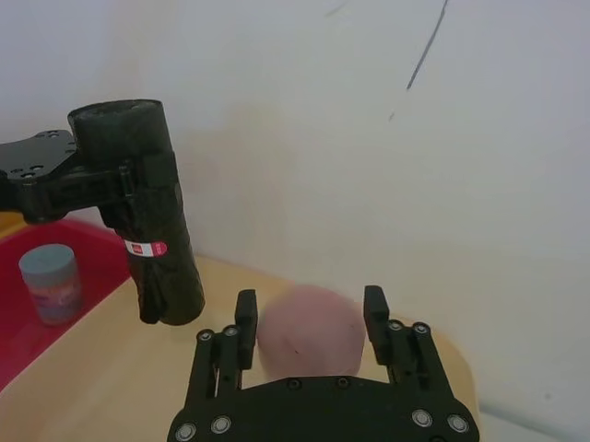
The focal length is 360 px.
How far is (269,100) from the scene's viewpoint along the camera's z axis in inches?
12.63

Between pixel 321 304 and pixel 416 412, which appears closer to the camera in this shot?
pixel 416 412

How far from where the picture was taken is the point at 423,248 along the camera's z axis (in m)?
0.336

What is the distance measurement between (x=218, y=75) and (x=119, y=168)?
156 millimetres

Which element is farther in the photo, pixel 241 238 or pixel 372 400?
pixel 241 238

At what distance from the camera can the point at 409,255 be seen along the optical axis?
34.5 centimetres

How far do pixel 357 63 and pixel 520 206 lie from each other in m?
0.171

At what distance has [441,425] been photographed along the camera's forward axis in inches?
3.80

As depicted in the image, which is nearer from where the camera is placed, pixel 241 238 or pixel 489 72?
pixel 489 72

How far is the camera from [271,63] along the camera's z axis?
30.4cm

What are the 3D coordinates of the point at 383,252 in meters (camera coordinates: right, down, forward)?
(0.085, 0.031, 0.354)

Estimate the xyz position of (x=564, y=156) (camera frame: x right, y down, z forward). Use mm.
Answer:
(191, -47, 256)

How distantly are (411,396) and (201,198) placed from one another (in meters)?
0.341

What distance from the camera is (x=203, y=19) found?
0.309m

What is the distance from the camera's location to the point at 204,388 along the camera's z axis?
123 millimetres

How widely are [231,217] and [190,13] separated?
0.200 m

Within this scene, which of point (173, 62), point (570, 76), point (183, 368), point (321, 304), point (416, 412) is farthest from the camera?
point (183, 368)

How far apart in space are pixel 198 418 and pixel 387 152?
10.03 inches

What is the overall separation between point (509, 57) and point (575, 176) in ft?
0.325

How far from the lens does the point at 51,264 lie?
1.208 feet

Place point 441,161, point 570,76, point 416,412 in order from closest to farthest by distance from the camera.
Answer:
1. point 416,412
2. point 570,76
3. point 441,161

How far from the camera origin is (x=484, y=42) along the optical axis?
24.3 cm

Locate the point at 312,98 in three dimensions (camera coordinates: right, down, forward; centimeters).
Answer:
(1.3, -10.4, 30.5)
